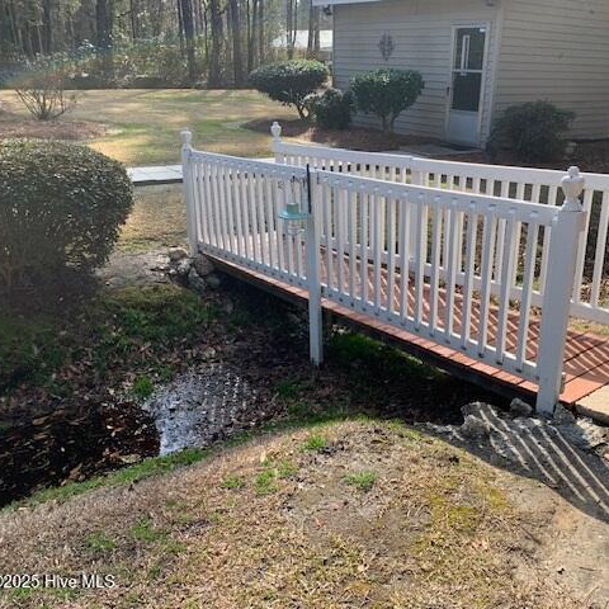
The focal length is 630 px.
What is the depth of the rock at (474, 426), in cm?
315.6
